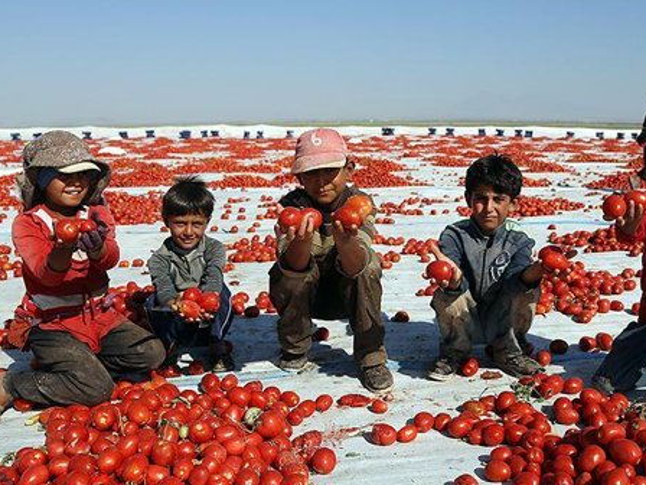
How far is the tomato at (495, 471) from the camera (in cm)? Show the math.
Opposite edges: (483, 471), (511, 472)
True size ≈ 11.9 cm
Apparent size = √((511 − 483)² + (472 − 471)²) = 28 px
Focal length ≈ 630 px
Distance from the camera = focal length × true size / apparent size = 630 × 11.9 / 28 = 267.8 cm
